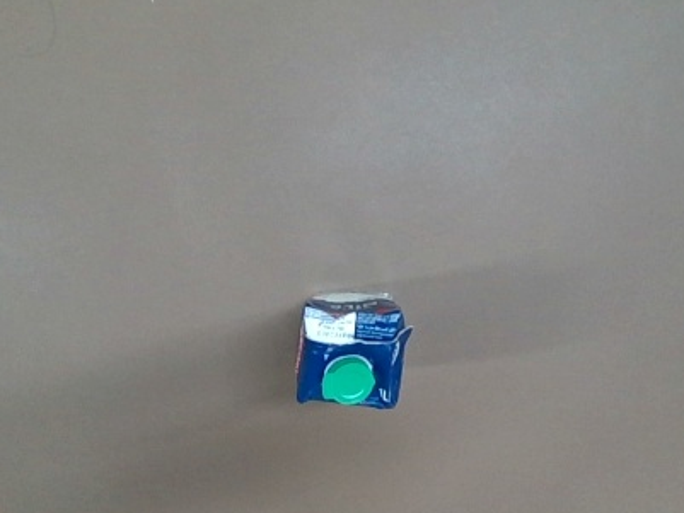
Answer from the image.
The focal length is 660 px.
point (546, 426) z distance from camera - 62.7 cm
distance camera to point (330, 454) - 63.7 cm
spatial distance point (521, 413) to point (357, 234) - 23.5 cm
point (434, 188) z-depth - 61.4 cm
